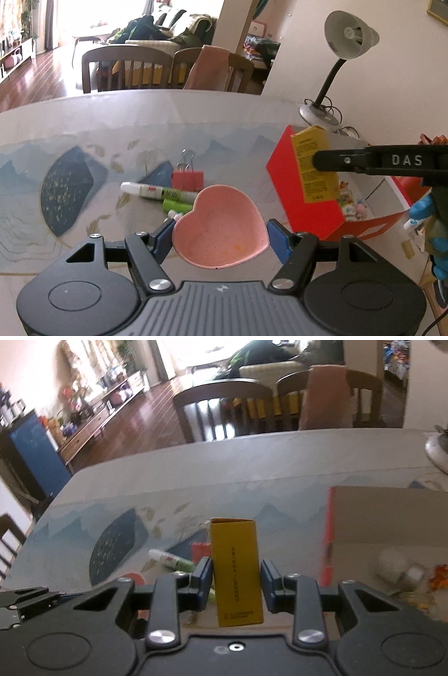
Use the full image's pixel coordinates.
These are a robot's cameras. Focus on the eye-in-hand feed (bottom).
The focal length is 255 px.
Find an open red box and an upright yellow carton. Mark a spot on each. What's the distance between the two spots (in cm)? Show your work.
Open red box: pixel (413, 524), depth ≈ 29.1 cm
Upright yellow carton: pixel (235, 572), depth ≈ 14.0 cm
Gap in the image plane ≈ 24.5 cm
Depth gap = 29.1 - 14.0 = 15.1 cm
Distance = √(gap in the image plane² + depth gap²) = √(24.5² + 15.1²) = 28.8 cm
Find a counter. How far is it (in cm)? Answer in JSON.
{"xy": [277, 463], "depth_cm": 52.3}
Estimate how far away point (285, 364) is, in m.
1.613
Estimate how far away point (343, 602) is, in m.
0.078
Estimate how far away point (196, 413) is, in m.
1.073
